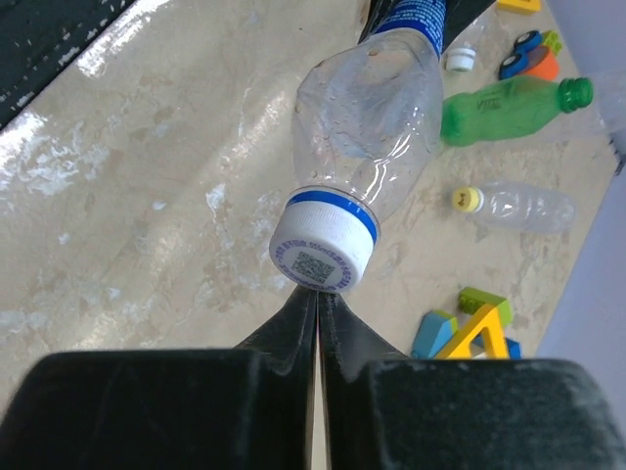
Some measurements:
Tell me how far it is between the surface at (273,334) and the surface at (358,165). A rough figure will do. Spell it out.

Fifty-seven millimetres.

Tell me the distance from the camera to the surface at (194,340). A rough figure will do. Spell it out.

Three hundred thirty-four millimetres.

How much further away from here is the surface at (604,199) than the surface at (181,323)? A rough figure will do. Spell it out.

Three hundred ninety-seven millimetres.

Which of the surface at (190,317) or the surface at (320,242) is the shorter distance from the camera?

The surface at (320,242).

At what distance from the camera does the surface at (358,165) appear? A rough figure will do. Spell it out.

One hundred seventeen millimetres.

